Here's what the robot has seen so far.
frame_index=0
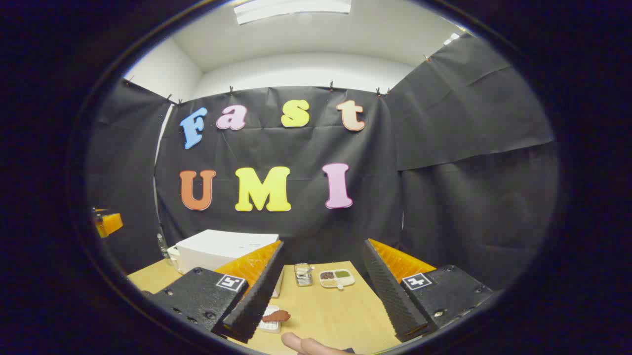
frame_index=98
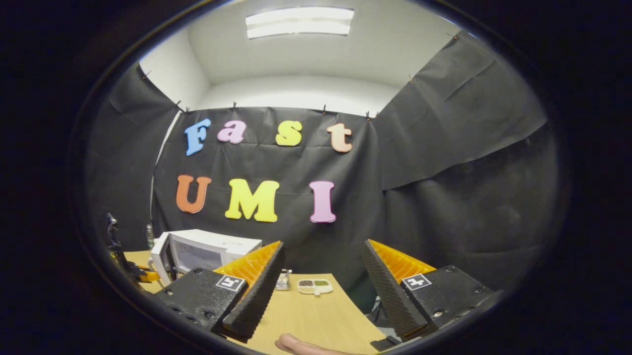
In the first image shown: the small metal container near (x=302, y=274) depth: 63 centimetres
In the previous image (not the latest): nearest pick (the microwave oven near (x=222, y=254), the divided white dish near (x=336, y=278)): the microwave oven
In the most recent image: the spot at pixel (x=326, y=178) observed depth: 110 centimetres
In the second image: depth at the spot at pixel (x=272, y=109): 121 centimetres
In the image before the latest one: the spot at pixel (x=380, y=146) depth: 103 centimetres
